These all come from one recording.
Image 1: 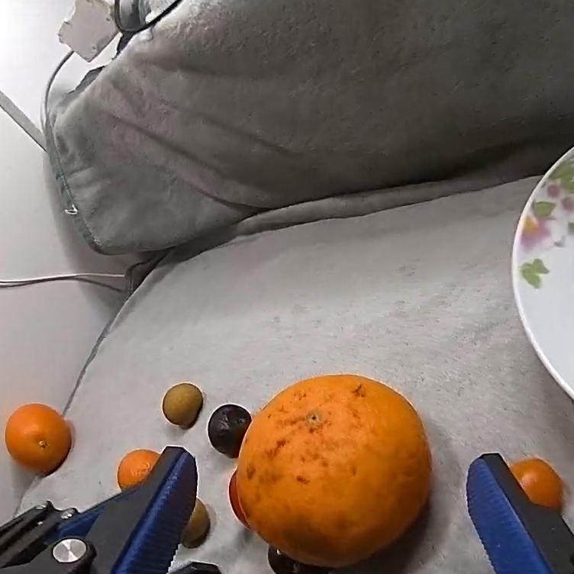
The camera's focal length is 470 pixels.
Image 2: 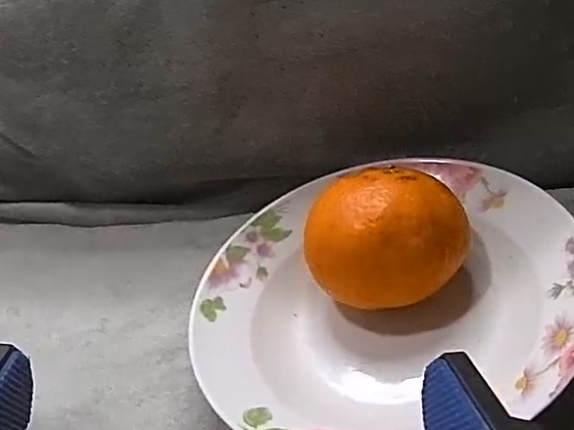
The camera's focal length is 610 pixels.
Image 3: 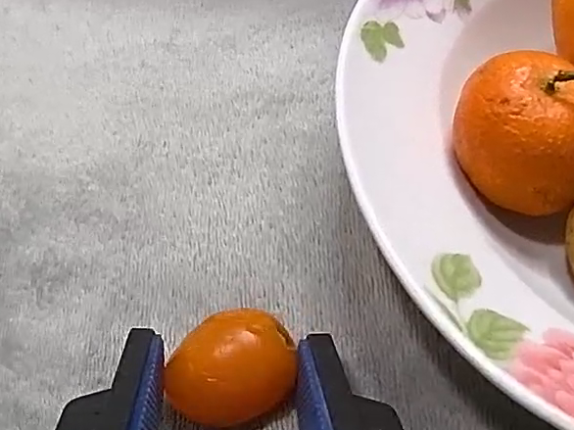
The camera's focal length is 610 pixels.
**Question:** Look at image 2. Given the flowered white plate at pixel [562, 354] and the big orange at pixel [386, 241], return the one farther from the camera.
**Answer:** big orange

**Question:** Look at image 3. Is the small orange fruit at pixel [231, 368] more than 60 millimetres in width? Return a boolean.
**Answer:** false

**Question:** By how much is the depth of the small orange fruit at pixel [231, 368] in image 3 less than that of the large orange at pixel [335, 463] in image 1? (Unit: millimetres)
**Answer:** 28

